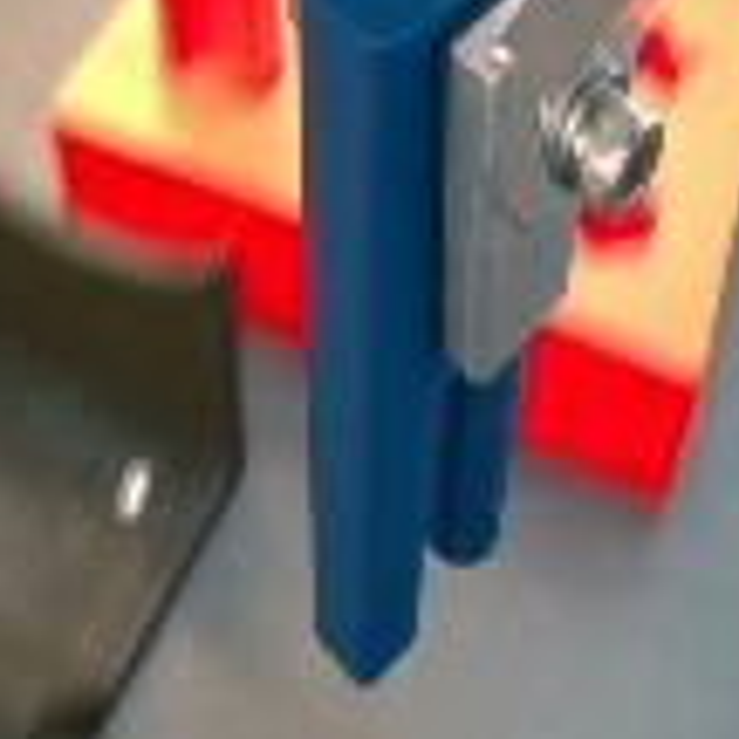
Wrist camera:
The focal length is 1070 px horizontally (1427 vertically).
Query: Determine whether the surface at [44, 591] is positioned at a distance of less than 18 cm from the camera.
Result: no
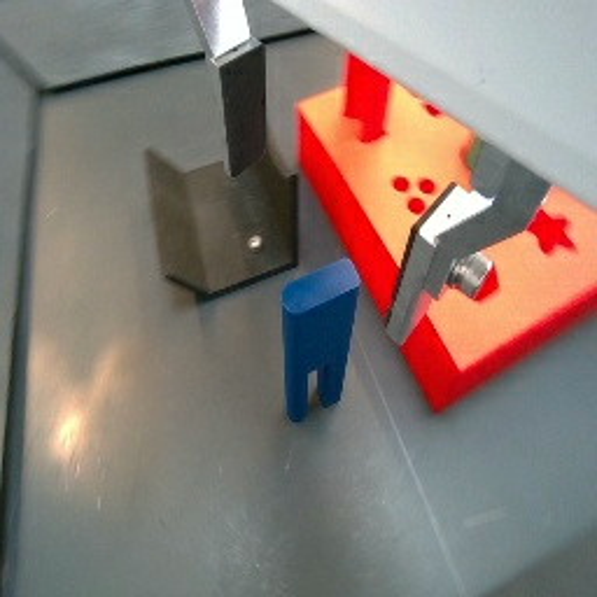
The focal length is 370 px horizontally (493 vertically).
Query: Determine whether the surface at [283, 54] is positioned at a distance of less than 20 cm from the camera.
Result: no
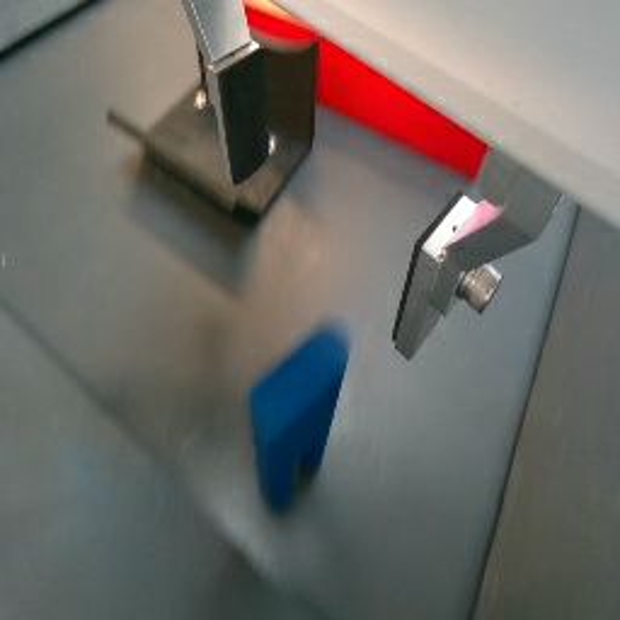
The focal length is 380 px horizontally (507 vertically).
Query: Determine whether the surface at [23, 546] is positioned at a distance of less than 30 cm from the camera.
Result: yes
